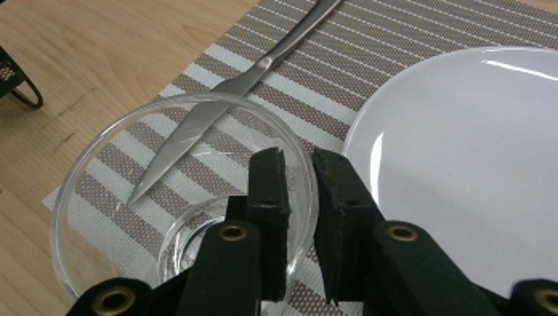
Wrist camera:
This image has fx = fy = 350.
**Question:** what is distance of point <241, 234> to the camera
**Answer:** 7.3 cm

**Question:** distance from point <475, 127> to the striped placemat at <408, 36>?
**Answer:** 8.4 cm

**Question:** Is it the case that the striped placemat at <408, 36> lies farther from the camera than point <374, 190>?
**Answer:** yes

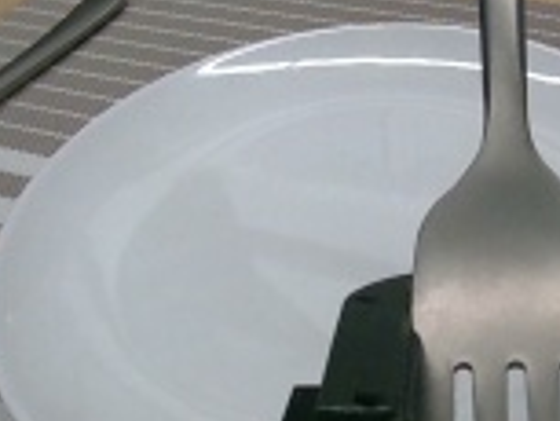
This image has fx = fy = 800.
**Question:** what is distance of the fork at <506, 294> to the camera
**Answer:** 9.4 cm

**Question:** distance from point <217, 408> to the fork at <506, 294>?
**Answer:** 12.0 cm

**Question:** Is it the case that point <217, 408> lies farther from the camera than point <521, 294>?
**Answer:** yes

